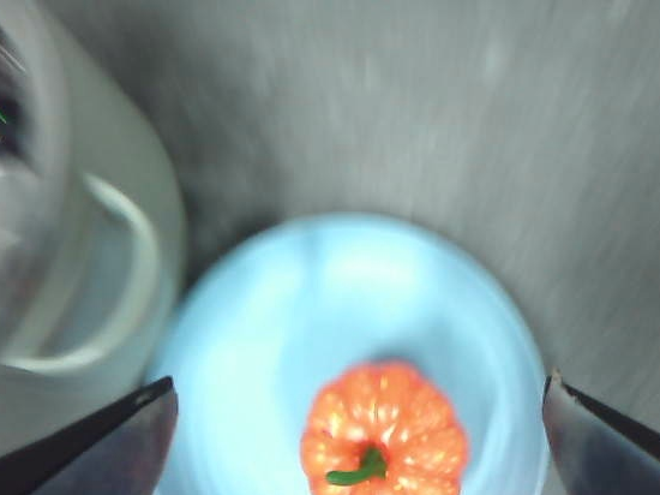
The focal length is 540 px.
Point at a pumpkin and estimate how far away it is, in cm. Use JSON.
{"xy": [382, 461], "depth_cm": 22.4}
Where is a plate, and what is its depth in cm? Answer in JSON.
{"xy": [245, 398], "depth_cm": 29.4}
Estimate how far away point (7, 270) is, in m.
0.174
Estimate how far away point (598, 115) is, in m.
0.320
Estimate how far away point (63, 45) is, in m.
0.204
